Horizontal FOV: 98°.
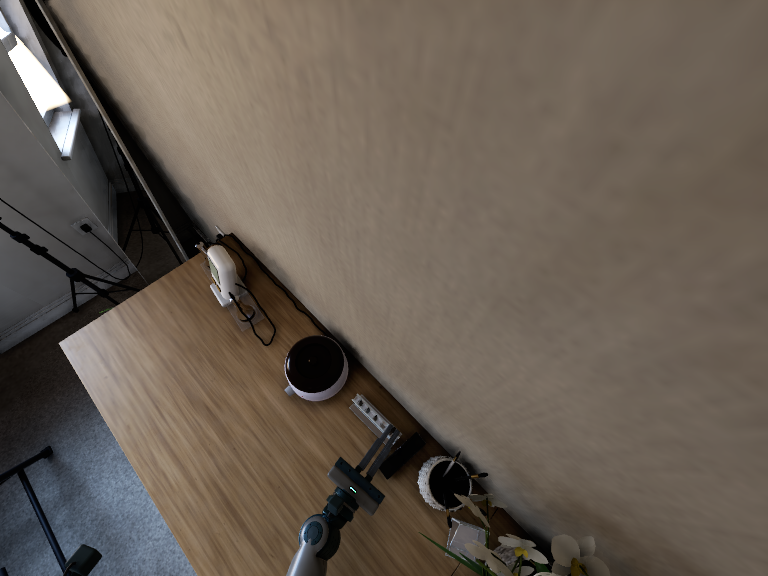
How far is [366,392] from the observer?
1.007m

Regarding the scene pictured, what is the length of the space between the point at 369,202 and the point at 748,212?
29.6cm

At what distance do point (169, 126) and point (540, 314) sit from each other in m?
1.029

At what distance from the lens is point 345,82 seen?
280mm

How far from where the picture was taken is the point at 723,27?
0.389ft

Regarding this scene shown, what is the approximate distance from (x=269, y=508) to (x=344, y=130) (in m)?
0.931

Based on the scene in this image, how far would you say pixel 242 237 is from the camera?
3.848 feet

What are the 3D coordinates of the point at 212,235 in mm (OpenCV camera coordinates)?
(-962, -294, 1887)

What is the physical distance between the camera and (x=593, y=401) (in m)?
0.309

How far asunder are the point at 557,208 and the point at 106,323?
1.334 m

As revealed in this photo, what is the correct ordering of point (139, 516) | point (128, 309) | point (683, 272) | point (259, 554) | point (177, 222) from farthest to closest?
1. point (177, 222)
2. point (139, 516)
3. point (128, 309)
4. point (259, 554)
5. point (683, 272)

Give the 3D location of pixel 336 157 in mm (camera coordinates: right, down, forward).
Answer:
(-52, -142, 367)

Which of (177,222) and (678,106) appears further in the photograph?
(177,222)

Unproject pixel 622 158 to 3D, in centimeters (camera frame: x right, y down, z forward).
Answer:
(11.8, -6.4, 16.7)

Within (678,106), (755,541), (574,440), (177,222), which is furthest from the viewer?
(177,222)

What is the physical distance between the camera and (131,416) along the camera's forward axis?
95.2cm

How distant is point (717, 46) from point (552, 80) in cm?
6.1

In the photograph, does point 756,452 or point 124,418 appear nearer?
point 756,452

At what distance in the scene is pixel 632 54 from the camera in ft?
0.460

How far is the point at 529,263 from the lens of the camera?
258 mm

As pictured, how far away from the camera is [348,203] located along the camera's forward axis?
416 millimetres

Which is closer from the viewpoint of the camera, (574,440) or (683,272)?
(683,272)

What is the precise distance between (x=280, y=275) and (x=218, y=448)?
1.723 ft
